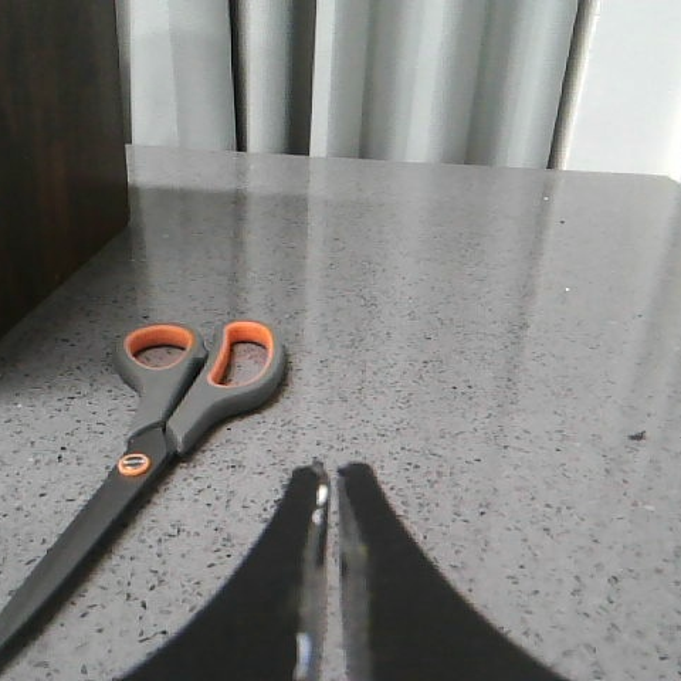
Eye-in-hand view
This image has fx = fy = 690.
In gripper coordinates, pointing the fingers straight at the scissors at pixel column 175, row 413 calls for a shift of 2.4 inches to the left and 2.2 inches down.
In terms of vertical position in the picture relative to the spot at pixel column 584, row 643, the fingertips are further up.
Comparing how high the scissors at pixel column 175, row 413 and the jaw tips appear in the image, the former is higher.
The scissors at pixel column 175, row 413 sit 6.5 inches from the gripper's fingertips.
